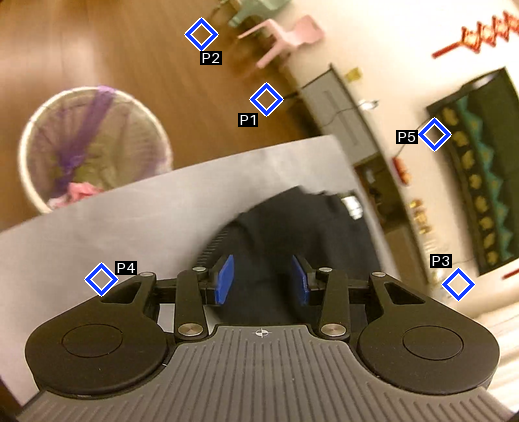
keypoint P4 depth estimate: 0.12 m.
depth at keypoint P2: 1.22 m.
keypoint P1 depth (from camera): 1.45 m.
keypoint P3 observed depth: 1.57 m.
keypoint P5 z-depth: 1.41 m.
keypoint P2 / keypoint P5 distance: 1.75 m.
